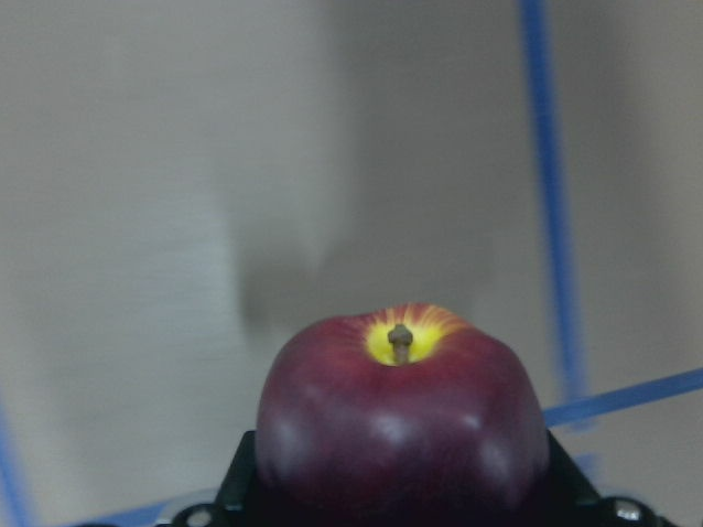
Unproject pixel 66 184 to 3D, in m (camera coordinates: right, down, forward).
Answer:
(-0.107, -0.030, 0.193)

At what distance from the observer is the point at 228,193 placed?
0.198 m

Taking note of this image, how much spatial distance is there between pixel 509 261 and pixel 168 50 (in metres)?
0.156

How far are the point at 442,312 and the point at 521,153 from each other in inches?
3.39

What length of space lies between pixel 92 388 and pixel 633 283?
230mm

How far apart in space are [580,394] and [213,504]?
0.565ft

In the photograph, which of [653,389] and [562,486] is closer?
[562,486]

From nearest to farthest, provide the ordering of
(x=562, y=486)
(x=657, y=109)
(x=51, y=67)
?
(x=562, y=486) < (x=51, y=67) < (x=657, y=109)

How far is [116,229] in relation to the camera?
197 mm

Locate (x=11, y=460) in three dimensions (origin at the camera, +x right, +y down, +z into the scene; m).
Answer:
(-0.139, 0.080, 0.208)

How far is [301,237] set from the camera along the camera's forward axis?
0.667ft

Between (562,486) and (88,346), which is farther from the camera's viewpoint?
(88,346)

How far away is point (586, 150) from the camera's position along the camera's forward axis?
208 mm

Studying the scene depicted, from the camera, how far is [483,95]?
20.1 centimetres

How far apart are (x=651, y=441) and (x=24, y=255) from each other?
0.909 ft

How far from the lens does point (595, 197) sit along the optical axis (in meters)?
0.211

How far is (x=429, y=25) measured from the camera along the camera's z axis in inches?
7.66

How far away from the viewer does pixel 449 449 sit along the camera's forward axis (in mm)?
117

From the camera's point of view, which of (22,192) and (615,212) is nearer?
(22,192)

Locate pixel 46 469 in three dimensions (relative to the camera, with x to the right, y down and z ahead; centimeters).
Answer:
(-12.5, 8.5, 21.0)

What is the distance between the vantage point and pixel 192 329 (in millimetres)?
205

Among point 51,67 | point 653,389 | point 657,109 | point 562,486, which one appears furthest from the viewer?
point 653,389

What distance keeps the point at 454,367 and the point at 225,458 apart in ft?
0.430
